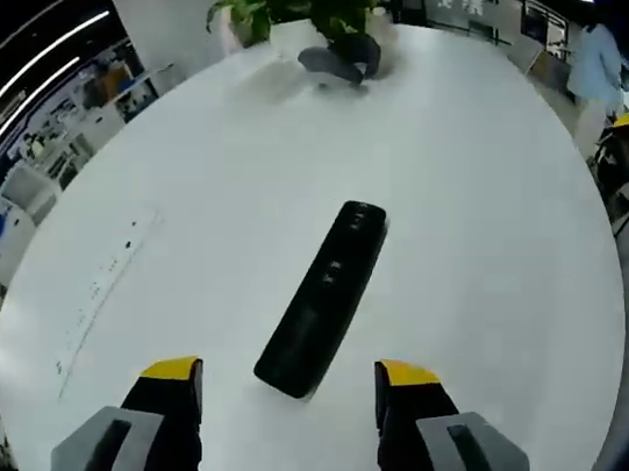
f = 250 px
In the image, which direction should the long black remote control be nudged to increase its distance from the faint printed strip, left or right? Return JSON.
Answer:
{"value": "right"}
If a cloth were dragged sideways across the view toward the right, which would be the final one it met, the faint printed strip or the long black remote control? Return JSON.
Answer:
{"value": "the long black remote control"}
